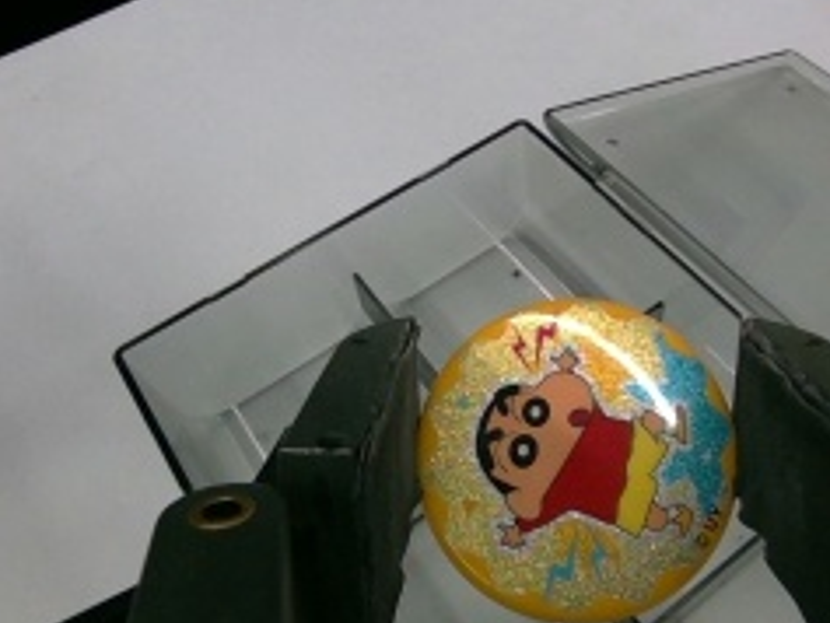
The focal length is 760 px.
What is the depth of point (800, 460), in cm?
7.8
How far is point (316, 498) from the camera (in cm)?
7.0
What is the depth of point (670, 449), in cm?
8.6
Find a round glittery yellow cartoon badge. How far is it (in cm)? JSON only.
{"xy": [576, 428], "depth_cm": 8.6}
